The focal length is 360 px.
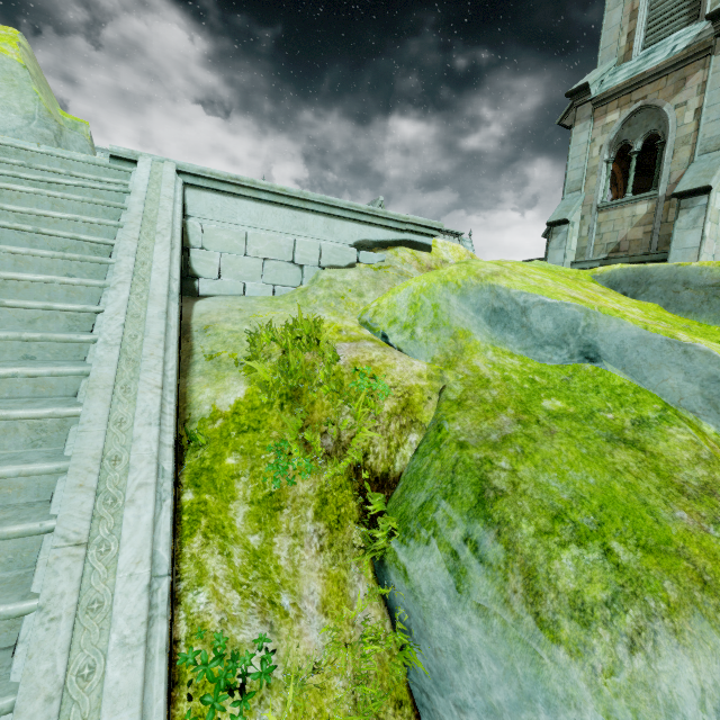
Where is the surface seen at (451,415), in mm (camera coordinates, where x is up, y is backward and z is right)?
(-600, -3879, 988)

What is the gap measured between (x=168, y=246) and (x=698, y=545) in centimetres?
567

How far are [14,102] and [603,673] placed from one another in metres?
16.6

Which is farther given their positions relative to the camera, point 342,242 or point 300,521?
point 342,242

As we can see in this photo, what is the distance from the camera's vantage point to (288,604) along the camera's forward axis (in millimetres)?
2883

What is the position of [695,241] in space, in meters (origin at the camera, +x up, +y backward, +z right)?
(3.41, -10.34, 9.65)

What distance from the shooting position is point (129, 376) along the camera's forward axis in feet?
9.45

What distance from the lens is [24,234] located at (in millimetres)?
3773

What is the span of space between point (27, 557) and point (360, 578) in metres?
2.36

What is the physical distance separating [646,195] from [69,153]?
50.4 ft

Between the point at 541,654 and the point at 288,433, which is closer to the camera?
the point at 541,654

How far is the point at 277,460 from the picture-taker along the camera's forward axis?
3.40m

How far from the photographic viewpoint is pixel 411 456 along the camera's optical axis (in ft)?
12.6

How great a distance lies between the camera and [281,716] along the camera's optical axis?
7.79 feet

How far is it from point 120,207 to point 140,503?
404 cm

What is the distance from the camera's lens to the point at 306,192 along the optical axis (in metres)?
6.61

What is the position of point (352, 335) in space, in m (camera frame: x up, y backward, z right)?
(0.33, -4.98, -0.10)

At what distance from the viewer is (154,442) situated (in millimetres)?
2549

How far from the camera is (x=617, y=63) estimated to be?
13.5 m

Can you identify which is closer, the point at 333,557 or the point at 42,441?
the point at 42,441

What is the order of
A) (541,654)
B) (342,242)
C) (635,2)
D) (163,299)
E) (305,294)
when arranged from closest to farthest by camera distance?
(541,654) < (163,299) < (305,294) < (342,242) < (635,2)

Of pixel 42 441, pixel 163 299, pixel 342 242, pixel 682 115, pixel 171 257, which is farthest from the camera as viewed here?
pixel 682 115

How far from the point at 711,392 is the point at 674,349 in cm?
58
